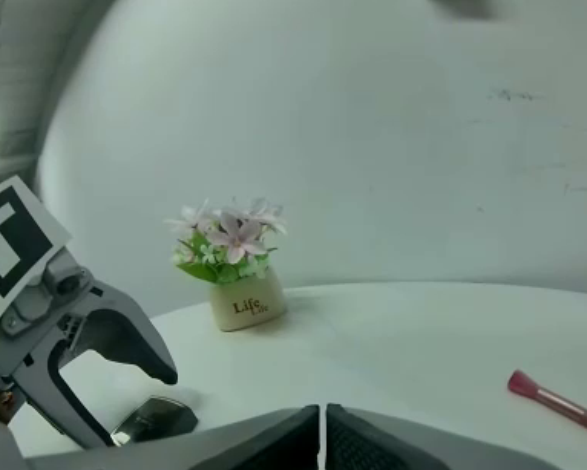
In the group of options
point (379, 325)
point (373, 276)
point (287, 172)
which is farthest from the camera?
point (287, 172)

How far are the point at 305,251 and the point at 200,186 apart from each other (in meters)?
0.34

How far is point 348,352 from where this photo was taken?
223 millimetres

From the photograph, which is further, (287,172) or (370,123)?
(287,172)

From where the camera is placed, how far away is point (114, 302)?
0.17 metres

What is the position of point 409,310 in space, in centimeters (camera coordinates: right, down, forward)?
(16.4, 10.1, 28.8)

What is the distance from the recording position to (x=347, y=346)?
0.775ft

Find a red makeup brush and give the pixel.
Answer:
[572,407]

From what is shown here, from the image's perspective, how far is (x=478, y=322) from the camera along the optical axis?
0.21 meters

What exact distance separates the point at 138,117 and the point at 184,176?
34.2 centimetres

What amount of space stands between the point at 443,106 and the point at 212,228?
1.313 ft

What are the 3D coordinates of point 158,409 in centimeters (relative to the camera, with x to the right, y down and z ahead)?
(-12.9, 14.8, 15.9)

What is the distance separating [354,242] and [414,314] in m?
0.19

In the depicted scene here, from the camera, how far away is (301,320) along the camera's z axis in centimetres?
32.7

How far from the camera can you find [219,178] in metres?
0.58

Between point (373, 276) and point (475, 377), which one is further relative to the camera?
point (373, 276)

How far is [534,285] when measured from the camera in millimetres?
271

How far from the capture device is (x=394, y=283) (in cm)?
39.4
